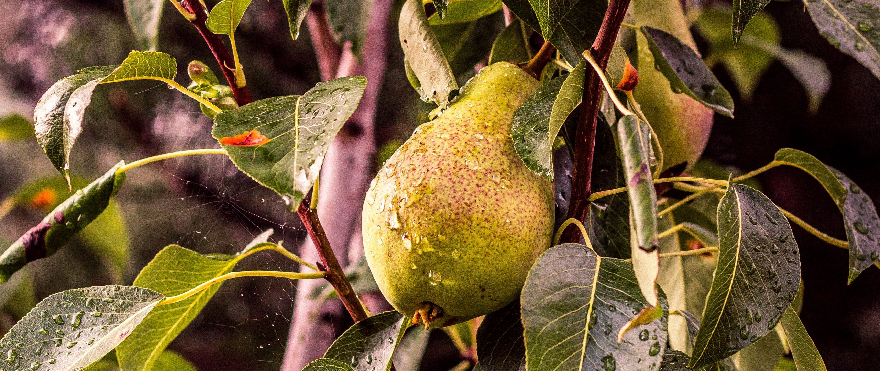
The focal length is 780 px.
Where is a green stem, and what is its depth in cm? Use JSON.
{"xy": [233, 276], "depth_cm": 30.5}
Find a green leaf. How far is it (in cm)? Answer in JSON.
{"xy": [288, 134], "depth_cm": 24.2}
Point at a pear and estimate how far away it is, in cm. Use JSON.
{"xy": [459, 208], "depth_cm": 25.7}
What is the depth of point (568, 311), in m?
0.242
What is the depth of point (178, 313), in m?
0.345
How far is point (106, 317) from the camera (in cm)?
28.9
